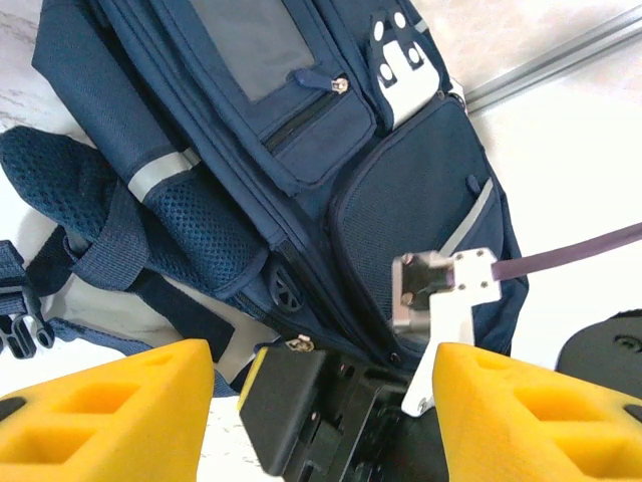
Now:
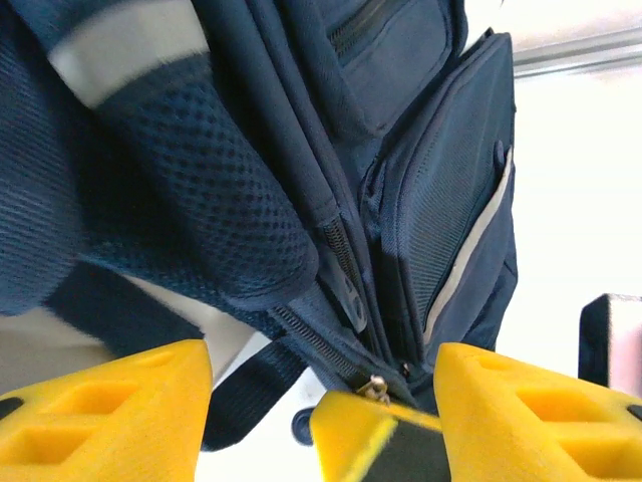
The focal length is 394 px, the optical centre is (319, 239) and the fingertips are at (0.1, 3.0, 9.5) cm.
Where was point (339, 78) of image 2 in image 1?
[271, 162]
